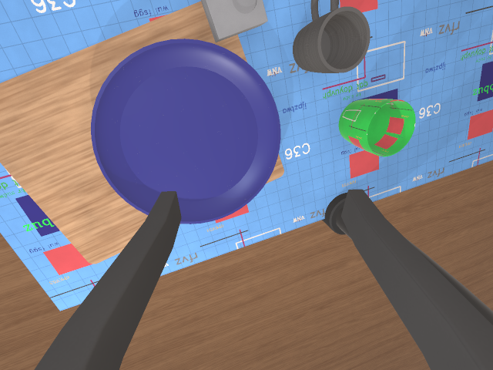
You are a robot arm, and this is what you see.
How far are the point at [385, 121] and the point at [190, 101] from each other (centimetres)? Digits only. 34.2
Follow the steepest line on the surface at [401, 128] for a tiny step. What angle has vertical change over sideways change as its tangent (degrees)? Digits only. 89
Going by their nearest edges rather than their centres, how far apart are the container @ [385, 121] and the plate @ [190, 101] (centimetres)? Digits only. 11.9
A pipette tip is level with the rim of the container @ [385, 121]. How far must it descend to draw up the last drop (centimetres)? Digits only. 7.8
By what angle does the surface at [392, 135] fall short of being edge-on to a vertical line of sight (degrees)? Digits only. 3
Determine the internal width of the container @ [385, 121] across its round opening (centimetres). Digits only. 8.5
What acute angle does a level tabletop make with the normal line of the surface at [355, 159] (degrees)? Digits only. 90
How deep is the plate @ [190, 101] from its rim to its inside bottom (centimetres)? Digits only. 2.2
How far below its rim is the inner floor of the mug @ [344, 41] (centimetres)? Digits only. 8.3
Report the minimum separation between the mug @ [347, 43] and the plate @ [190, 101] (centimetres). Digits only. 6.3
